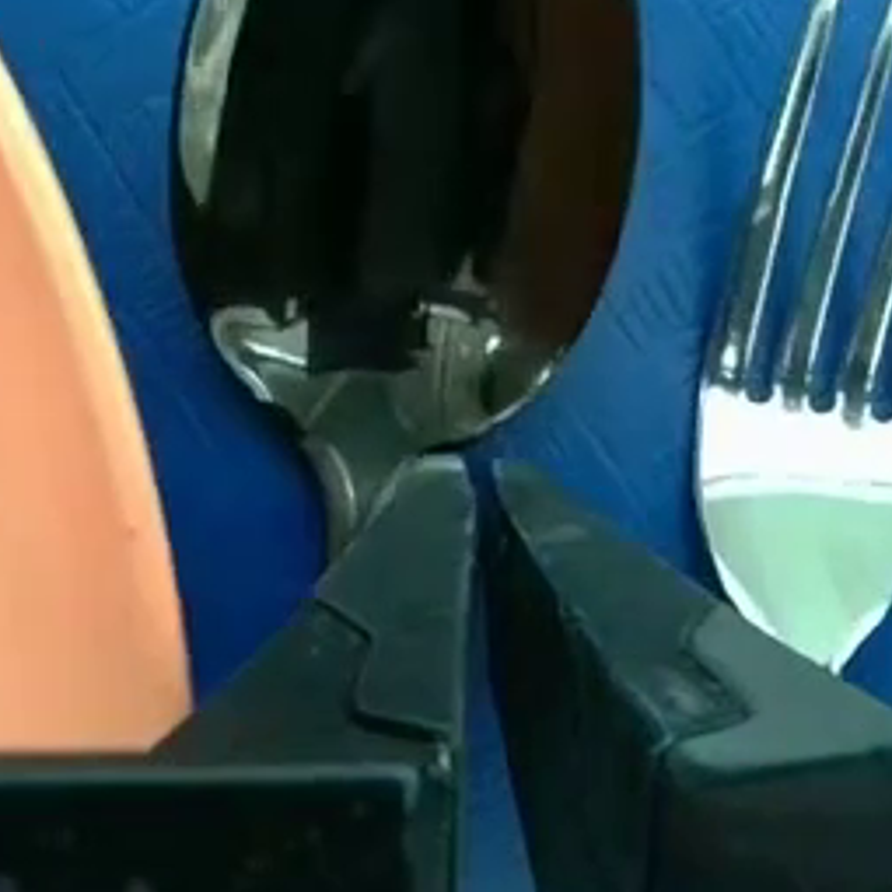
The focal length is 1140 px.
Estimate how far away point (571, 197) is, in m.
0.115
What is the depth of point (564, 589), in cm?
7.7
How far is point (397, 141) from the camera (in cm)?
11.5
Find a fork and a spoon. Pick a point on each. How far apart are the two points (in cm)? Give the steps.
Fork: pixel (809, 470), depth ≈ 11.9 cm
Spoon: pixel (407, 71), depth ≈ 11.5 cm
Difference in the image plane ≈ 5.9 cm
Depth difference = 11.9 - 11.5 = 0.4 cm
Total distance = sqrt(difference in the image plane^2 + depth difference^2) = sqrt(5.9^2 + 0.4^2) = 5.9 cm
